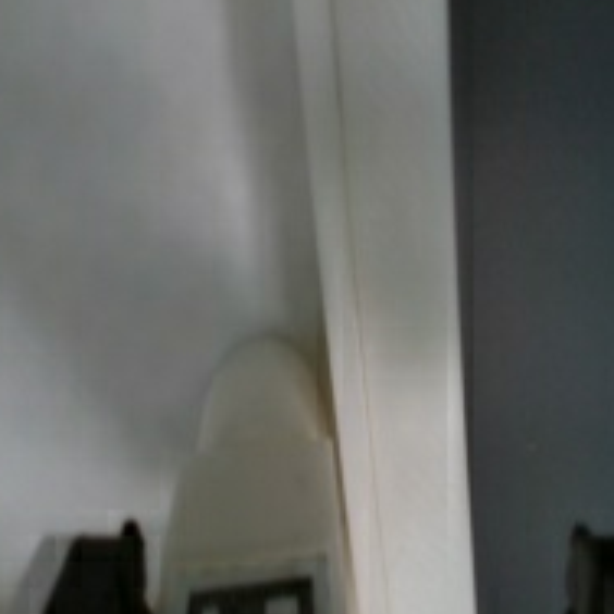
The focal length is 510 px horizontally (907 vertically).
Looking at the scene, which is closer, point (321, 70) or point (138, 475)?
point (321, 70)

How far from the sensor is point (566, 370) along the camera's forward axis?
5.56 inches

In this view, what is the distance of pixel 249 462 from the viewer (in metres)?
0.103

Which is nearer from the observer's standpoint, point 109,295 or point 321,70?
point 321,70

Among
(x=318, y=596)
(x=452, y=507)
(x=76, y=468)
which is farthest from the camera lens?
(x=76, y=468)

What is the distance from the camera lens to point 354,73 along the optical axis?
0.093 metres

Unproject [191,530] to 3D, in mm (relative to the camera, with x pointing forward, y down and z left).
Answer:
(96, 23, 21)

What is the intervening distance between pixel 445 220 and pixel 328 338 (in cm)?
2.7

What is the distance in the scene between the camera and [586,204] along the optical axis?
0.131 m

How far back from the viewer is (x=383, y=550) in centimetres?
11.5

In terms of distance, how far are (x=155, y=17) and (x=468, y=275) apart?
0.276 feet

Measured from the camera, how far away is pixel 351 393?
0.106 m

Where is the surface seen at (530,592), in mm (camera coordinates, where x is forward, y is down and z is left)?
(156, 49, -68)

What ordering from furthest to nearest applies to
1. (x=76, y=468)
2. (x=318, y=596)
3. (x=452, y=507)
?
1. (x=76, y=468)
2. (x=452, y=507)
3. (x=318, y=596)

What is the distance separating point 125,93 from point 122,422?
4.7cm

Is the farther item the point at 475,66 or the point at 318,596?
the point at 475,66

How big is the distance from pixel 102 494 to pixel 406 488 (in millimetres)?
79

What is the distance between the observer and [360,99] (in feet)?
0.308

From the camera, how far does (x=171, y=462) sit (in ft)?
0.447

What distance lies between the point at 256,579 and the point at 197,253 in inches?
2.10

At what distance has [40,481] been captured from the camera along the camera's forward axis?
0.136 metres

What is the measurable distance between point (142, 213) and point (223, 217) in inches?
0.74

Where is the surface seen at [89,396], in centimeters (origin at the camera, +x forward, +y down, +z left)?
(13.2, 1.3, 5.4)
